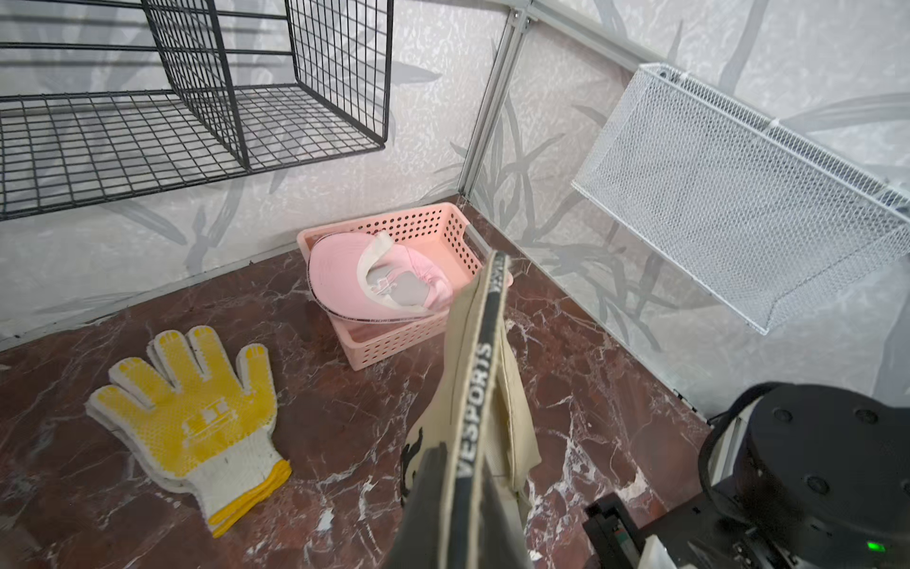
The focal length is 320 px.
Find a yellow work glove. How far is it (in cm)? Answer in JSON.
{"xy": [194, 423], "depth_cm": 36.1}
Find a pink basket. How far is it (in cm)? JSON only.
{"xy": [431, 226], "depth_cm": 64.5}
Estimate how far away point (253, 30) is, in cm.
35.9
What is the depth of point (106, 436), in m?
0.344
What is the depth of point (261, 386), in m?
0.403
